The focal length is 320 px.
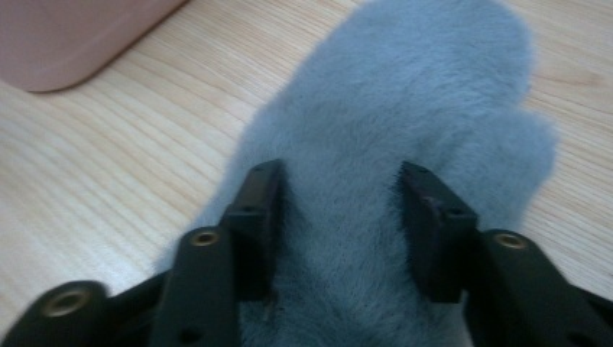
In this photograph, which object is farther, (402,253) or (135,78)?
(135,78)

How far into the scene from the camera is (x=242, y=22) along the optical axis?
0.167 meters

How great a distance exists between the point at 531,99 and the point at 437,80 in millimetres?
58

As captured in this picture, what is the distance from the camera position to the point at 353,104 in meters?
0.112

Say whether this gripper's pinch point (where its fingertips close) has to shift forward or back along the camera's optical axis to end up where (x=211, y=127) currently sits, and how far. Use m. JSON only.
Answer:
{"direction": "forward", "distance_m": 0.027}

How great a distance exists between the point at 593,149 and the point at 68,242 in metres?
0.210

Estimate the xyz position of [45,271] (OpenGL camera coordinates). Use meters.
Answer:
(-0.096, -0.036, -0.114)

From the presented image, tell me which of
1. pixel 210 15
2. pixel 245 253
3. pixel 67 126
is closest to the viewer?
pixel 245 253

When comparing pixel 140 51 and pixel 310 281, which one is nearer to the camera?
pixel 310 281

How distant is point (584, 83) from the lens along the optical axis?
0.140 m

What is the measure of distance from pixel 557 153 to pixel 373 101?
0.265 ft

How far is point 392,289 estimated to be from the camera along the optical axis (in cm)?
8.6

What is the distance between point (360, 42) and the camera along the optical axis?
13.3cm

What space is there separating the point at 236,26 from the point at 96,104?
7.9cm

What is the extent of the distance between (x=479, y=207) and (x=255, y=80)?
109 mm

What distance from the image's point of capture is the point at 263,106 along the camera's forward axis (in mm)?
142

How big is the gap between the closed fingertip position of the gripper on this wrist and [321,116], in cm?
2.7

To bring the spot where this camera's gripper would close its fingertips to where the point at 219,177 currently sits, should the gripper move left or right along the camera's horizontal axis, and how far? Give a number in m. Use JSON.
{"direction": "left", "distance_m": 0.044}

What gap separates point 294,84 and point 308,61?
20mm

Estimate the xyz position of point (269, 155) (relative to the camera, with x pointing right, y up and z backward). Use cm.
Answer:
(-1.3, 0.6, -11.1)

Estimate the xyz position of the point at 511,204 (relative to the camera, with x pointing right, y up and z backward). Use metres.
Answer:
(0.063, -0.010, -0.096)

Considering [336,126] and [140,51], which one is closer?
[336,126]

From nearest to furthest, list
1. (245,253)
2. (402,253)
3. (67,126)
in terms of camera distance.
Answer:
(245,253), (402,253), (67,126)

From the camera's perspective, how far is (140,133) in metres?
0.139

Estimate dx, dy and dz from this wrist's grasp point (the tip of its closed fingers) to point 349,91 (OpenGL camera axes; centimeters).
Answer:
(0.7, 3.6, -0.3)

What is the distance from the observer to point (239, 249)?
0.229 feet

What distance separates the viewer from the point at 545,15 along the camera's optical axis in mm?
160
